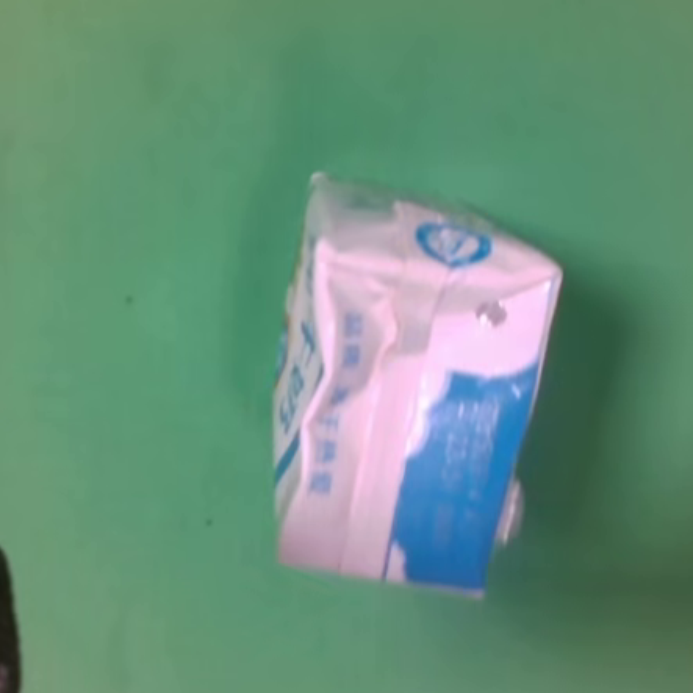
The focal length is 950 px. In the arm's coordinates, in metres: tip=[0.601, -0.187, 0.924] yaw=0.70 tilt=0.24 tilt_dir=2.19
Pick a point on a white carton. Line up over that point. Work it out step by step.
White carton: pixel (420, 310)
Going straight down, the gripper lands at: (339, 458)
Error right in the picture ~ 0.014 m
Error up in the picture ~ 0.026 m
Picture right, in the arm's axes = (cos(yaw), sin(yaw)) = (cos(0.70), sin(0.70)) = (0.765, 0.644)
Picture up, in the arm's axes = (-sin(yaw), cos(yaw)) = (-0.644, 0.765)
Move = error right * picture right + error up * picture up = 0.014 * (0.765, 0.644) + 0.026 * (-0.644, 0.765) = (-0.006, 0.029) m
Target = tip + move = (0.601, -0.187) + (-0.006, 0.029) = (0.595, -0.158) m
Length of the move = sqrt((-0.006)**2 + 0.029**2) = 0.030 m
Lined up before moving (within 0.02 m)? 0.030 >= 0.02, so no
